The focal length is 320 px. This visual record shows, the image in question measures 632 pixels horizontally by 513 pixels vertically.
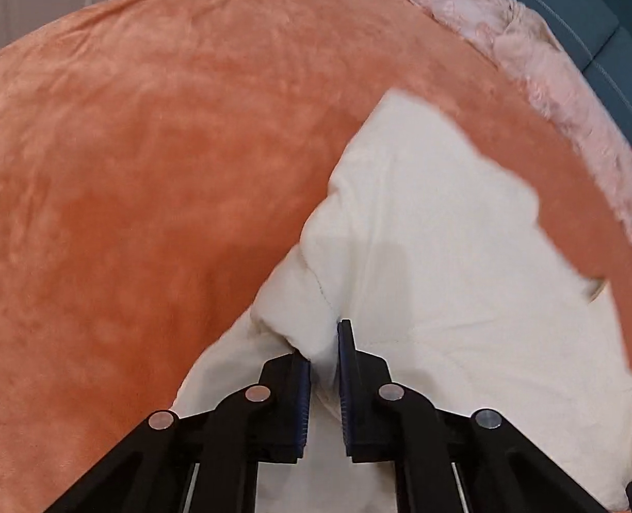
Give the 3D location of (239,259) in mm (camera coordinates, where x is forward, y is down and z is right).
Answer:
(157, 1, -39)

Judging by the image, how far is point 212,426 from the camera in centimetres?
6.4

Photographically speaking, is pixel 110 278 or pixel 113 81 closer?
pixel 110 278

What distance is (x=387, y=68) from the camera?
1.112ft

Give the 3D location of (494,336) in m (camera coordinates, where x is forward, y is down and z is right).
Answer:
(0.209, 0.061, 0.135)

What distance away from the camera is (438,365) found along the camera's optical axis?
179mm

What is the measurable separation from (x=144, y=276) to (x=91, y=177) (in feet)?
0.218

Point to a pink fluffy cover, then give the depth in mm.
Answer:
(520,44), 667 mm

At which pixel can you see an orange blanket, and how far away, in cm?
(117, 172), 14.5 cm

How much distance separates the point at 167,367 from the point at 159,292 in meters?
0.034

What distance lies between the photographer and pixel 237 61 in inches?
8.91

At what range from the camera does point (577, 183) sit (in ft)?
1.834

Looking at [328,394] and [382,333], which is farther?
[382,333]

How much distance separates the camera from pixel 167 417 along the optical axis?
0.067 m

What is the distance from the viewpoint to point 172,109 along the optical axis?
0.177m

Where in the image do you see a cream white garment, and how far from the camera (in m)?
[453,266], 0.206 m

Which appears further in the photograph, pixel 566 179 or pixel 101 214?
pixel 566 179

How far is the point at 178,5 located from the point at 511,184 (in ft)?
1.326

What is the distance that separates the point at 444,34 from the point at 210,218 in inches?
32.79

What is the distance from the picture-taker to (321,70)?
0.272 m
